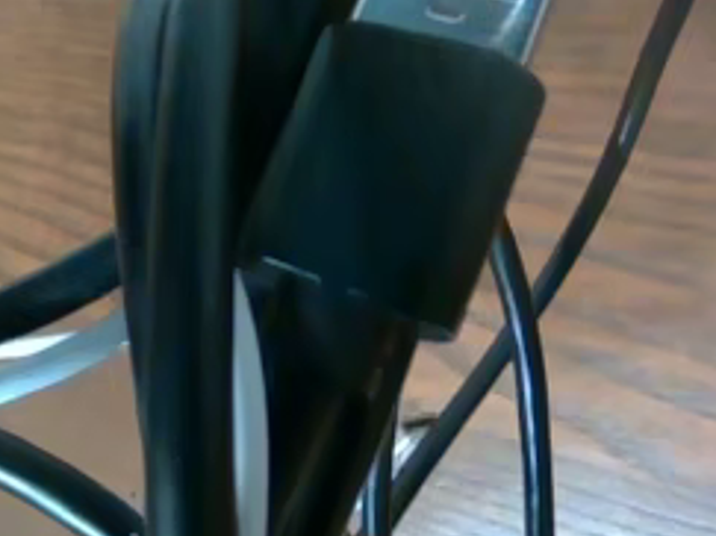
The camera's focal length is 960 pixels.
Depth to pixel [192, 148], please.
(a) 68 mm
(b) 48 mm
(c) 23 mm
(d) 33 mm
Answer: a
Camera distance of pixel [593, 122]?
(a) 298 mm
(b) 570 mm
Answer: a
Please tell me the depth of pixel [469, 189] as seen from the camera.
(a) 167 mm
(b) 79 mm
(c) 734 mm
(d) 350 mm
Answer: b
